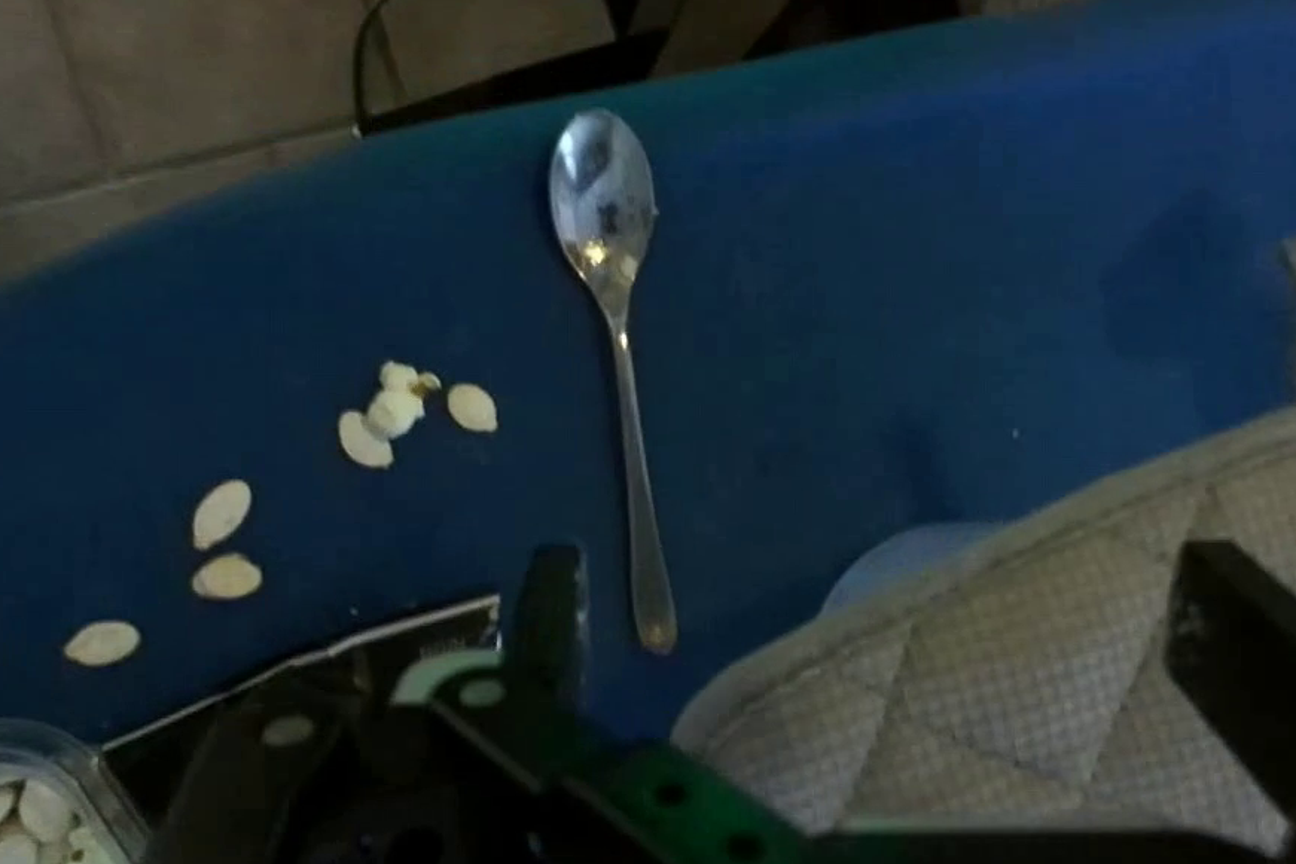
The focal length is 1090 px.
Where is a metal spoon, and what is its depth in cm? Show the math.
Position in the image: (628, 388)
Edge pixels: (587, 112), (676, 643)
Size in the image = √((676 - 587)² + (643 - 112)²) = 538 px
Real size ≈ 17.5 cm
Distance = focal length × real size / size in the image = 1090 × 17.5 / 538 = 35.5 cm
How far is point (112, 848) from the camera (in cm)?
28.5
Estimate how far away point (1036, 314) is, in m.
0.383
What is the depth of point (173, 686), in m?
0.339
